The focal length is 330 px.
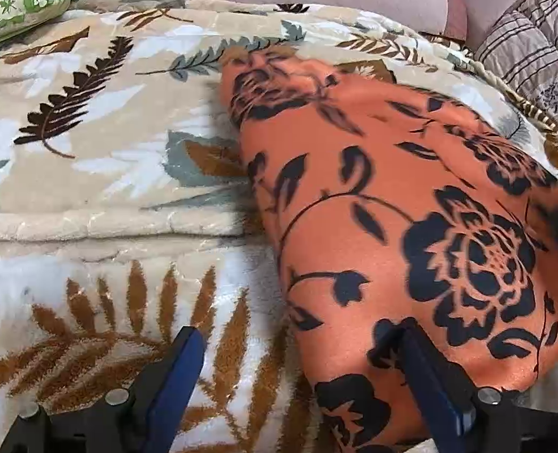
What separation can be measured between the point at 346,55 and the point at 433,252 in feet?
1.18

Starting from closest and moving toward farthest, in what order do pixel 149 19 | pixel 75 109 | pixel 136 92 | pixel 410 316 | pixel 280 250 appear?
pixel 410 316
pixel 280 250
pixel 75 109
pixel 136 92
pixel 149 19

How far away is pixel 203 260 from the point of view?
0.532 ft

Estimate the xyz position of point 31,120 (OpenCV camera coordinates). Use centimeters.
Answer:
(-21.5, -9.5, 21.0)

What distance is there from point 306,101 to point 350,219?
3.43 inches

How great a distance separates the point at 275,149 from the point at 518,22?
0.75m

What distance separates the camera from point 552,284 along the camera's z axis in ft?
0.40

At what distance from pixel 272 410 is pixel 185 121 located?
0.691ft

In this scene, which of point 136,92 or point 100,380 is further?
point 136,92

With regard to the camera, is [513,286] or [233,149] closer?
[513,286]

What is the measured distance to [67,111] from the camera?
22.4cm

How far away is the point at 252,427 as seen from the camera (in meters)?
0.12

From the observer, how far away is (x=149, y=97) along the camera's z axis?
10.01 inches

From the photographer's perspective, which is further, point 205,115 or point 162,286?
point 205,115

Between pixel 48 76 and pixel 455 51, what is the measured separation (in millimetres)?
711

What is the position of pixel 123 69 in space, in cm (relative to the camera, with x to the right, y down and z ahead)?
(-16.0, -16.1, 27.9)

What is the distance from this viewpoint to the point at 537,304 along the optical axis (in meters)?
0.11

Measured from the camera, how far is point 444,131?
19.9cm

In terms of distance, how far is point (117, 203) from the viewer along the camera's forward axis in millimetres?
177

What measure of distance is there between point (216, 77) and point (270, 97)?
0.14 meters

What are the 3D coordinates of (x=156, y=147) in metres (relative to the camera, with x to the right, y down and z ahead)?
(-0.087, -0.057, 0.215)

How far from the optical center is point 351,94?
0.23 meters

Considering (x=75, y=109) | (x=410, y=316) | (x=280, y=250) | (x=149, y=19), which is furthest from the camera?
(x=149, y=19)
